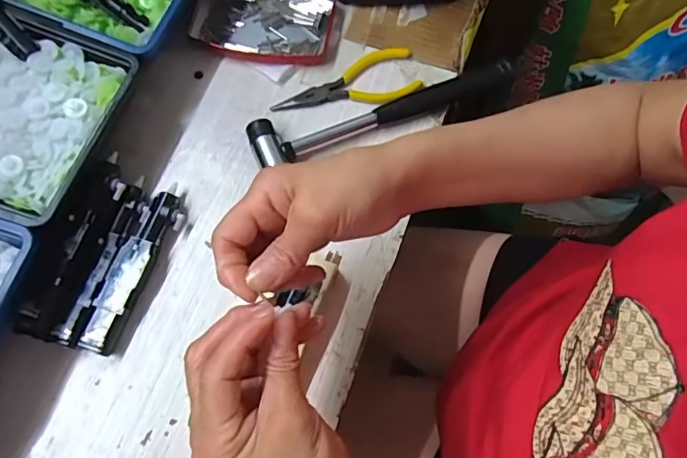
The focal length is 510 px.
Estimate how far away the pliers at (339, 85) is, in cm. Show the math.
Opposite edges: (271, 110), (412, 55)
Physical size parallel to the image plane ~ 13.0 cm
Size in the image = sqrt((412 - 271)**2 + (110 - 55)**2) = 151 px
Depth = focal length * physical size / size in the image = 510 * 13.0 / 151 = 43.9 cm
